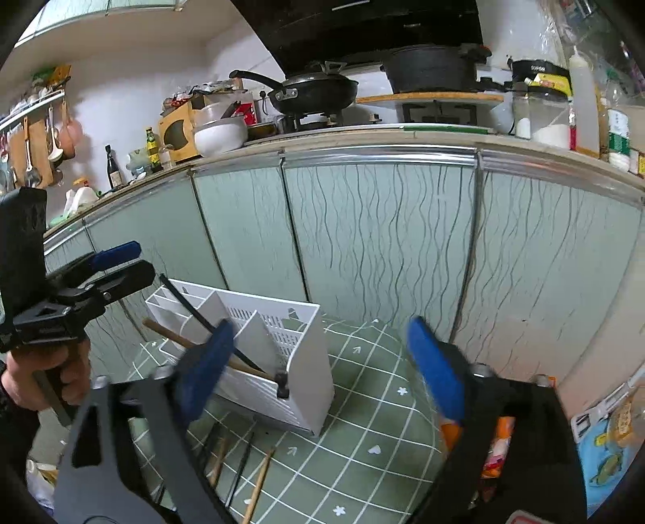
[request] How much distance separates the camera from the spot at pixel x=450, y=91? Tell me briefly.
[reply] Close to 46.2 cm.
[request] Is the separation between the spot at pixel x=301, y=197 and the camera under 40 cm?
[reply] Nope.
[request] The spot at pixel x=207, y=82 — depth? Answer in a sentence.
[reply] Its depth is about 85.7 cm.
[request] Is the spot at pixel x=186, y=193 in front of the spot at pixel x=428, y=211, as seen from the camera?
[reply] Nope.
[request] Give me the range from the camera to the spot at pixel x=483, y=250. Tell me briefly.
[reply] Depth: 40.5 cm.
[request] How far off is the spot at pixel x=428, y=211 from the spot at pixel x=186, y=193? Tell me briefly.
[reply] Roughly 80.9 cm.
